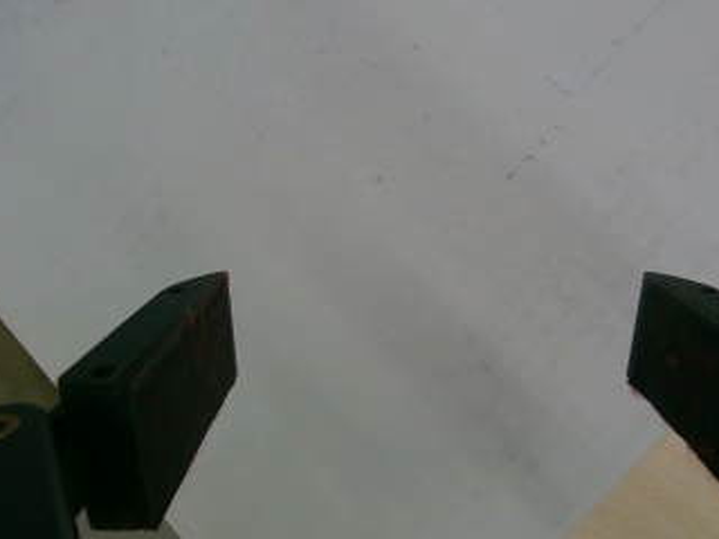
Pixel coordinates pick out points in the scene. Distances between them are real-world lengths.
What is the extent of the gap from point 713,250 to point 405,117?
6.69 inches

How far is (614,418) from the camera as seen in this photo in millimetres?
231

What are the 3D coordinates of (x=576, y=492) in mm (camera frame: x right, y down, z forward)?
(105, 108, 230)

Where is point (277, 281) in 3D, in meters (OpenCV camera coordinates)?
(-0.044, 0.007, 0.267)

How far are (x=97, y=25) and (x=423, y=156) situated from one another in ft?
0.706

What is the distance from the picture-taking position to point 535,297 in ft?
0.796

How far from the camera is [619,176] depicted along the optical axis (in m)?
0.242

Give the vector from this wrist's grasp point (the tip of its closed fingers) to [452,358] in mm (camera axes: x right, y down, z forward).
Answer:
(33, 39, 135)

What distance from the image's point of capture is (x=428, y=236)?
25.5 cm

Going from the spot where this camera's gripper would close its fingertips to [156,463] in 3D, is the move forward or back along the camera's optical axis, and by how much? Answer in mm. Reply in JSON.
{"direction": "back", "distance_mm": 43}

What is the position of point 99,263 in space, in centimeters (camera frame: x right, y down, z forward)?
(-14.7, -0.3, 28.6)

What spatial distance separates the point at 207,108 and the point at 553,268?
211mm

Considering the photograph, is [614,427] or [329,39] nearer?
[614,427]

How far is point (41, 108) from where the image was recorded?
303 millimetres

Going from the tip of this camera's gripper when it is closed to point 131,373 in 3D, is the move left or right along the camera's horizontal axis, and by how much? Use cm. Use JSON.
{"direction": "left", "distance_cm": 4.4}

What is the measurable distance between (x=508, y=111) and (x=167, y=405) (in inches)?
9.33

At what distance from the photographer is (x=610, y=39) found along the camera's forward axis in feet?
0.822

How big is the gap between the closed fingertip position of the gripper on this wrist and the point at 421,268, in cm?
14.4

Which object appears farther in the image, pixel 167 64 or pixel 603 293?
pixel 167 64

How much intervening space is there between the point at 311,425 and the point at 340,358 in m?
0.038

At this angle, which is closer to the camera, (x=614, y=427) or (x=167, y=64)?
(x=614, y=427)

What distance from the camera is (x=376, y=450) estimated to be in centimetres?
24.9

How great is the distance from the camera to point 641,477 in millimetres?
246

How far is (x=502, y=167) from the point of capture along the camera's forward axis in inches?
9.96

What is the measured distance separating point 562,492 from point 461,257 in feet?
0.412
